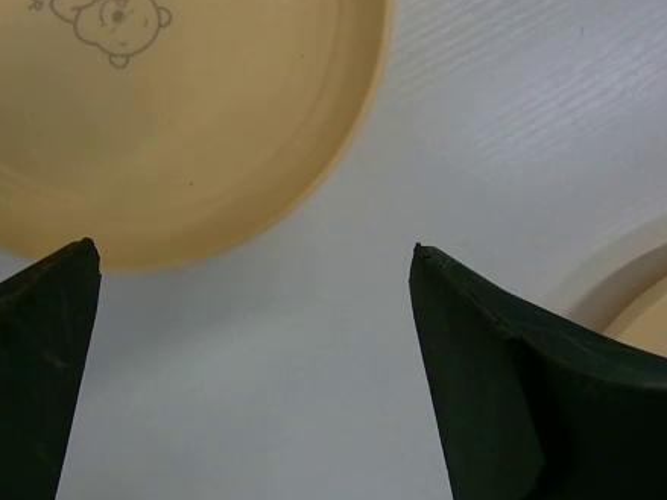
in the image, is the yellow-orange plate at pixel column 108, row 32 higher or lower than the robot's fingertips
Higher
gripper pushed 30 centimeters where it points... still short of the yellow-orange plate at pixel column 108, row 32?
No
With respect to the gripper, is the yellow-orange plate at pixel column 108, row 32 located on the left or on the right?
Left
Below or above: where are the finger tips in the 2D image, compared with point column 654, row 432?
Above
